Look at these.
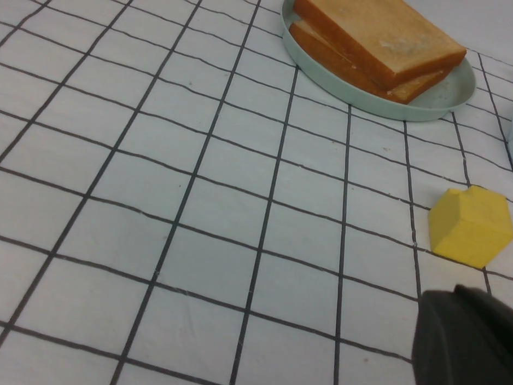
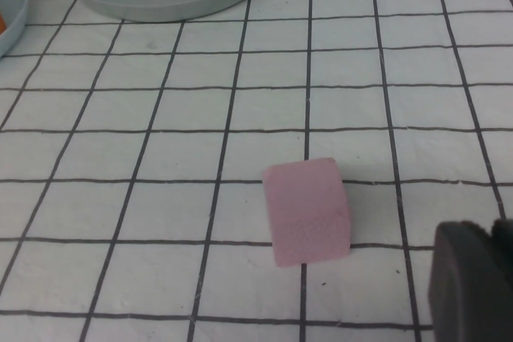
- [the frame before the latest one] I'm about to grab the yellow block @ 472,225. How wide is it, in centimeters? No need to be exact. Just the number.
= 5
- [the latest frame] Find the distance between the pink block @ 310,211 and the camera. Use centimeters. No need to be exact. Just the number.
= 25
